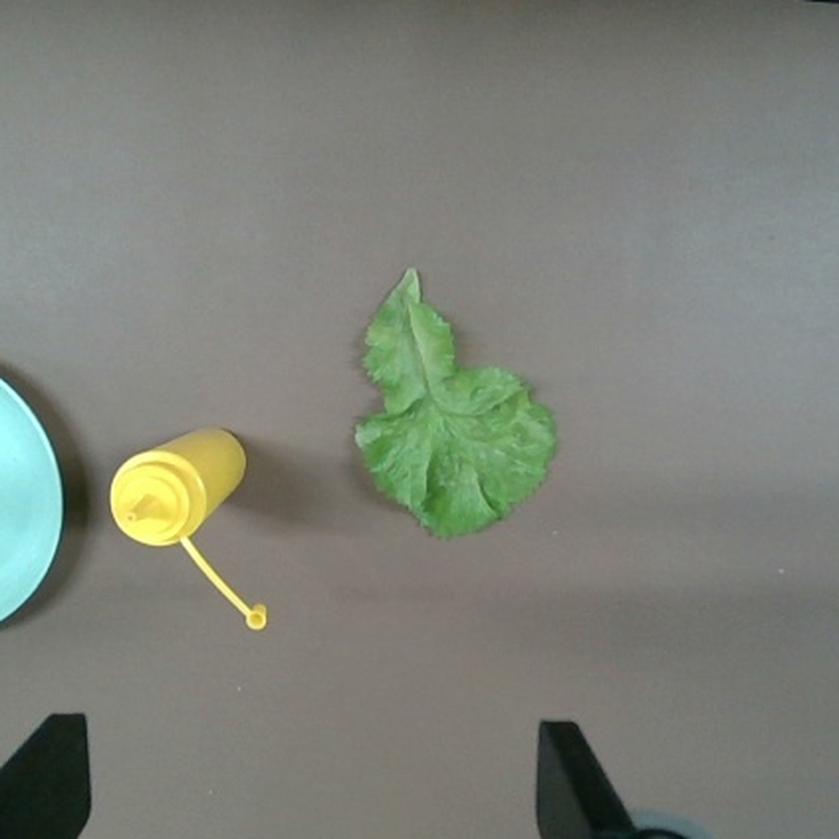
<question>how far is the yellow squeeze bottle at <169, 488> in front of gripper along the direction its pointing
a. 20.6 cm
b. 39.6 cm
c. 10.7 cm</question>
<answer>a</answer>
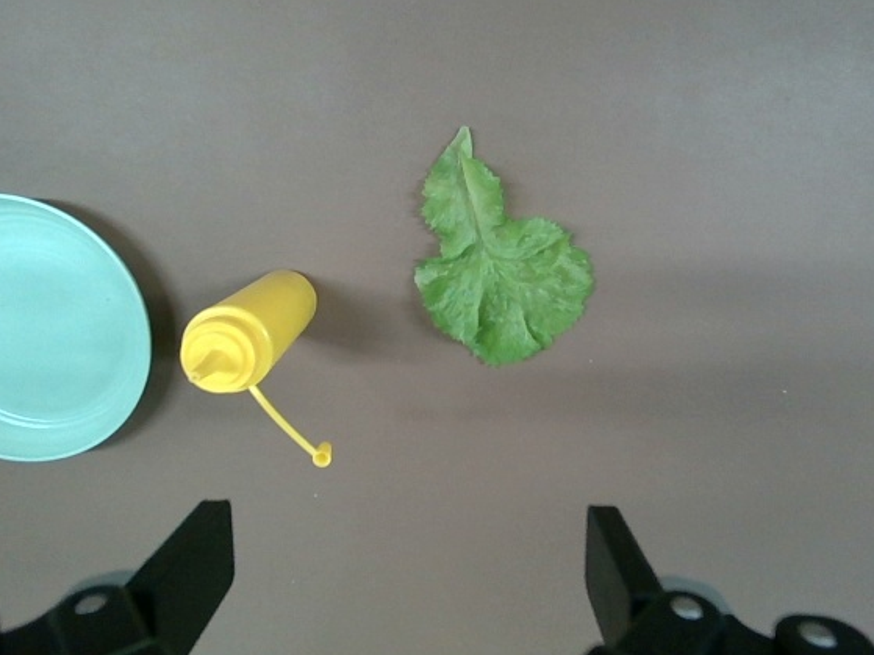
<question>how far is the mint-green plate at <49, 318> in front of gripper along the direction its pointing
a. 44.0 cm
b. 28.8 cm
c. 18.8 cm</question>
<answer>b</answer>
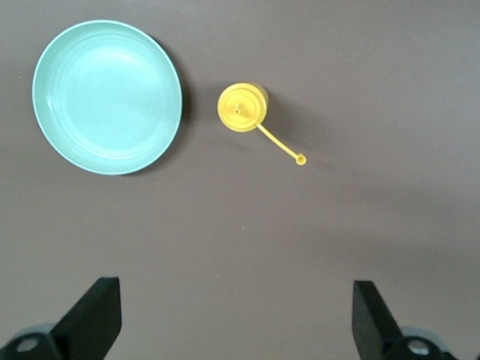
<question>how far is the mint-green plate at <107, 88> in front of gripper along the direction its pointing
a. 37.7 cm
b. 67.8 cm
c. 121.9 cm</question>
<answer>a</answer>
